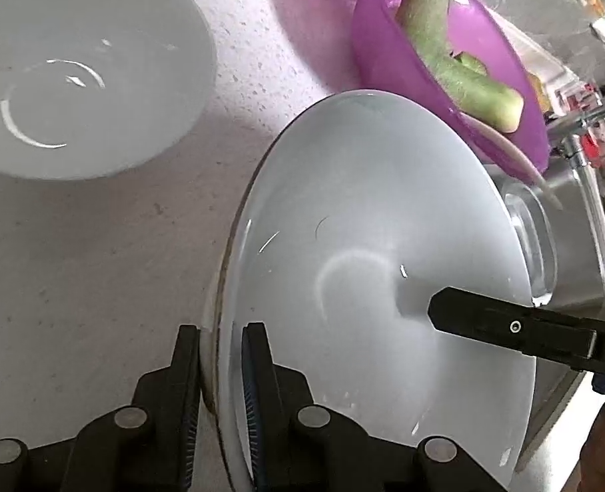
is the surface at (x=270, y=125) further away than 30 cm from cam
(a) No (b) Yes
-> a
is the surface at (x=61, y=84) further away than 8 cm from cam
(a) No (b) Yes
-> b
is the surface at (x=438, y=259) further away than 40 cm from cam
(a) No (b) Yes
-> a
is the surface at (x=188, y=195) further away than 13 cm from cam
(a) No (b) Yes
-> b
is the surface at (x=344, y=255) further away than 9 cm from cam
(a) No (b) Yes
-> b
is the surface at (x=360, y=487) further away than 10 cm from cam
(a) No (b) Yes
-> a
